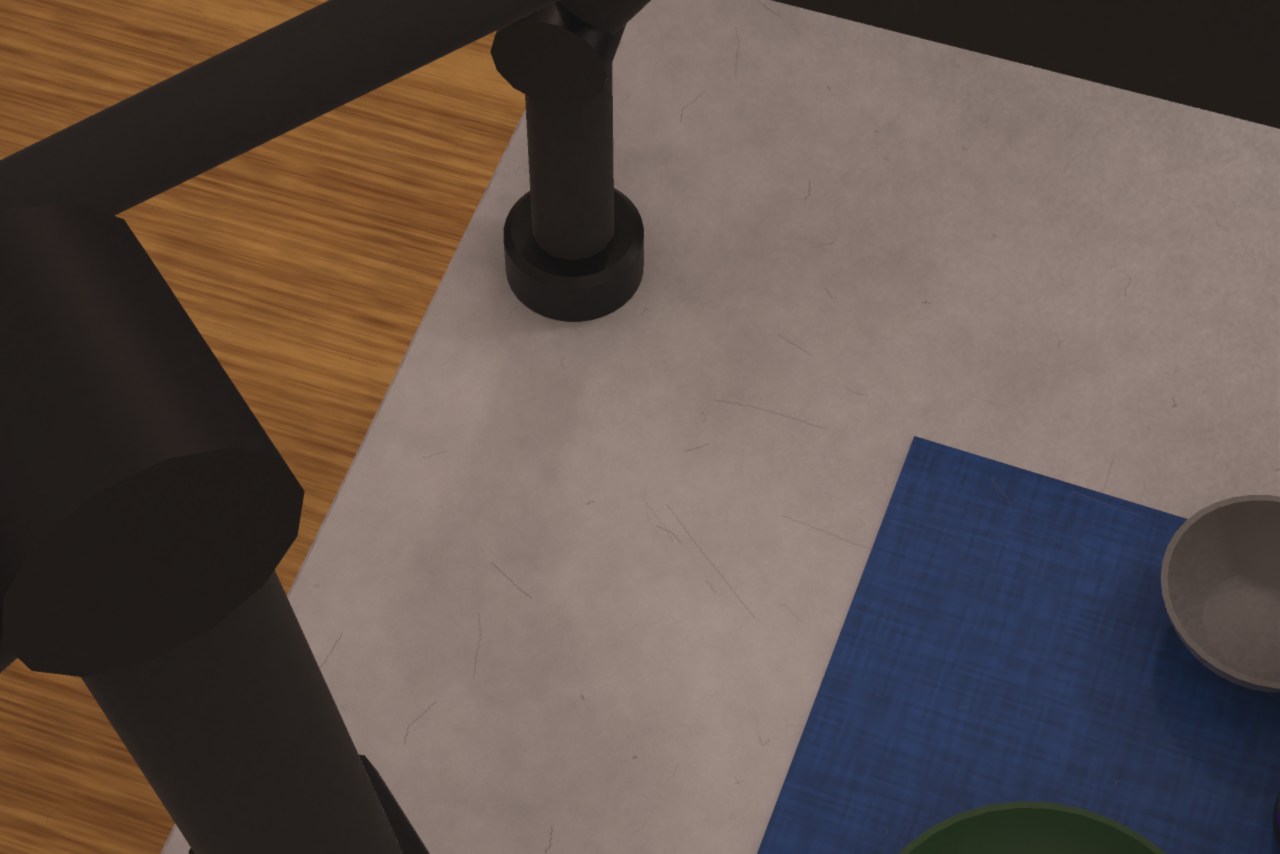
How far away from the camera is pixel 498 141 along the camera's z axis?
2.200m

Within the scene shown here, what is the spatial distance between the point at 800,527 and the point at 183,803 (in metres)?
0.473

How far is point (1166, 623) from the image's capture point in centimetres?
114.8

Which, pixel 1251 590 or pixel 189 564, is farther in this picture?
pixel 1251 590

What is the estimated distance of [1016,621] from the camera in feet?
3.769

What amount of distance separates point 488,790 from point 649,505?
0.534 feet

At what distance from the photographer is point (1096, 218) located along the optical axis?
1281 millimetres

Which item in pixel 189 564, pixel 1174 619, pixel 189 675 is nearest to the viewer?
pixel 189 564

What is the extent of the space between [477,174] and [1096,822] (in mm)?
1233

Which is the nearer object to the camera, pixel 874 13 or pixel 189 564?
pixel 189 564

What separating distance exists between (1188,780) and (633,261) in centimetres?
35.8

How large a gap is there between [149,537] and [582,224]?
2.033ft

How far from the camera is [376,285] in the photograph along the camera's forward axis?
2112 millimetres

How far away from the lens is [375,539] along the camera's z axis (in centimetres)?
117.4

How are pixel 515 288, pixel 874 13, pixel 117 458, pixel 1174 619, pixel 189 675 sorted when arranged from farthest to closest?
pixel 874 13, pixel 515 288, pixel 1174 619, pixel 189 675, pixel 117 458

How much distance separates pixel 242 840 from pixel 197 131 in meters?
0.334

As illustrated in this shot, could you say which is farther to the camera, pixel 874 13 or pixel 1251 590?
pixel 874 13

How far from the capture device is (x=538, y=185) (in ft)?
3.891

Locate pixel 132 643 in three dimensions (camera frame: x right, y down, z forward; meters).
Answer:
(-0.126, 0.054, 0.629)

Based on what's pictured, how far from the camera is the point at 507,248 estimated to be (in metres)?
1.230

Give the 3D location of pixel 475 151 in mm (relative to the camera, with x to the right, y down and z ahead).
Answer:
(-143, -239, 2193)

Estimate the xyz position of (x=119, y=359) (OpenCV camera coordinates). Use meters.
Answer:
(-0.123, -0.016, 0.598)

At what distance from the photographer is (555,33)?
42.44 inches
